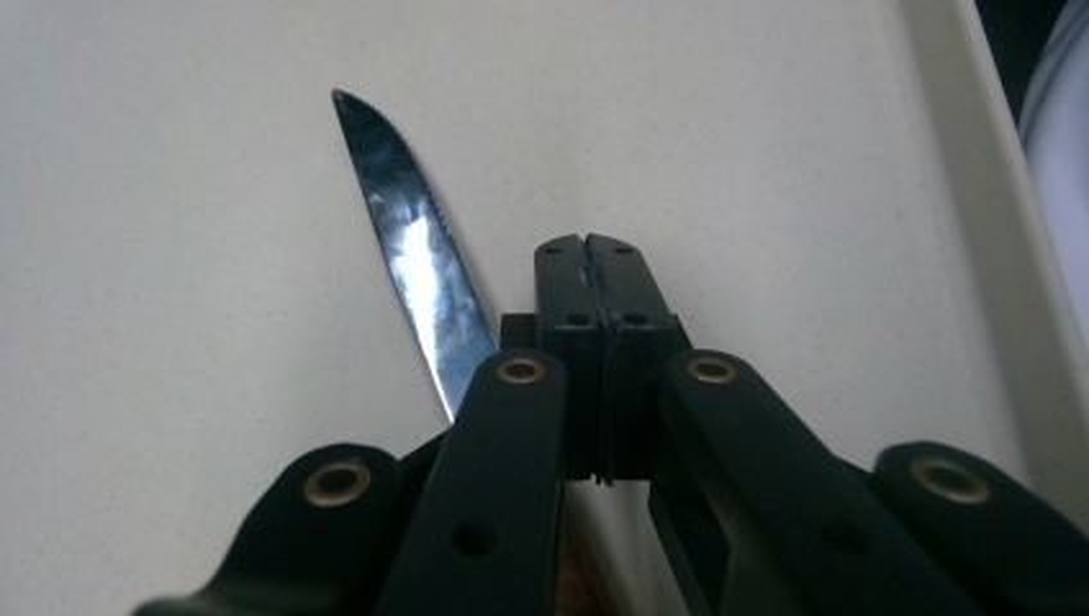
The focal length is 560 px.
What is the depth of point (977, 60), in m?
0.108
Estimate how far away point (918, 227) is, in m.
0.107
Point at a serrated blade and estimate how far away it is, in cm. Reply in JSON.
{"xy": [419, 252], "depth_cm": 11.6}
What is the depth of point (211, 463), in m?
0.110
